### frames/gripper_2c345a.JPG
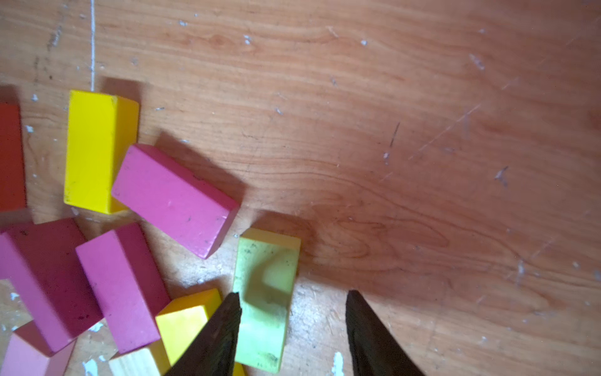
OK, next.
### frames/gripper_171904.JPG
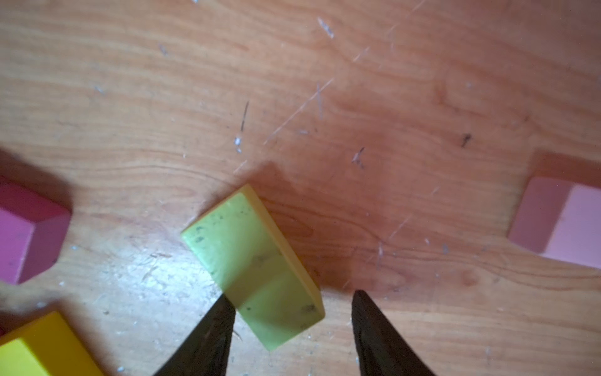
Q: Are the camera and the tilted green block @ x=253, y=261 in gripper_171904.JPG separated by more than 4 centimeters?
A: Yes.
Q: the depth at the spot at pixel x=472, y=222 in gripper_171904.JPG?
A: 9.7 centimeters.
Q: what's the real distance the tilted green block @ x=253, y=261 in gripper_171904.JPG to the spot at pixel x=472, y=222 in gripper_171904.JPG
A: 10.0 centimeters.
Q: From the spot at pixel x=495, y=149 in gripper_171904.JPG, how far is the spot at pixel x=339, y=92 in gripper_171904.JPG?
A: 7.2 centimeters.
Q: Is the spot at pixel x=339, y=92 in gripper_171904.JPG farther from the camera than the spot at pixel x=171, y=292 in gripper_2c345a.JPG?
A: No.
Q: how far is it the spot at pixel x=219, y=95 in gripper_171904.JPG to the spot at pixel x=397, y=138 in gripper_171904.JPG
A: 7.7 centimeters.
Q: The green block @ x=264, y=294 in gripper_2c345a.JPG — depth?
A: 10.0 centimeters.
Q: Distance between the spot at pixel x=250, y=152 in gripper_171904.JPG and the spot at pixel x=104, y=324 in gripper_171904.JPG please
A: 10.8 centimeters.
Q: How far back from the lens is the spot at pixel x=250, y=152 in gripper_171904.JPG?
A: 9.1 centimeters.
